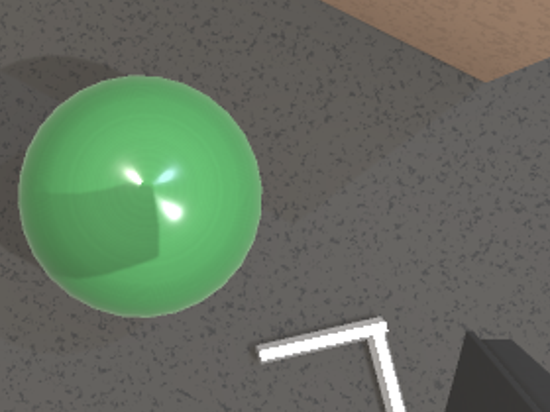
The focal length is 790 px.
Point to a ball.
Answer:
(140, 197)

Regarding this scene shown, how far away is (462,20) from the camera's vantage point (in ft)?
0.609

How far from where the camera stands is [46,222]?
0.147 metres

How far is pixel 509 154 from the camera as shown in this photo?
21.4cm

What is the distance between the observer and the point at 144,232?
143mm

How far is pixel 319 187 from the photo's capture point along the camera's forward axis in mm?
203
